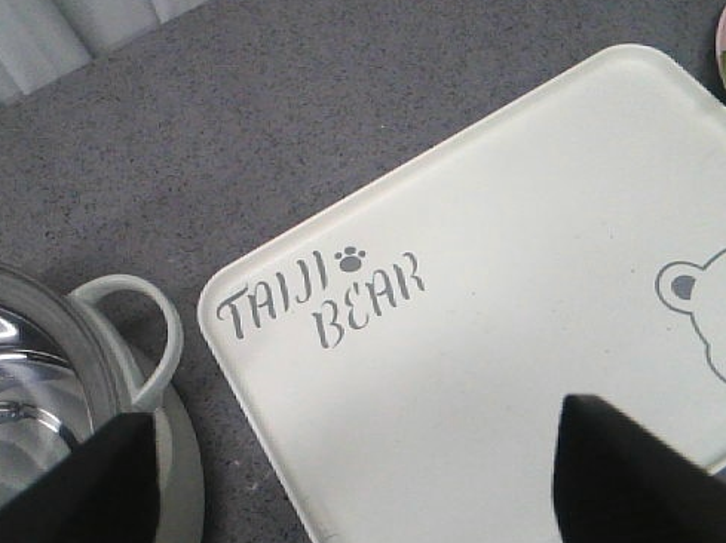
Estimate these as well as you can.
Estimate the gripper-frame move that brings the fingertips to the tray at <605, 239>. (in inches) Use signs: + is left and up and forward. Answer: -6.7, -3.5, 13.7
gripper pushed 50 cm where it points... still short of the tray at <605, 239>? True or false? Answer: False.
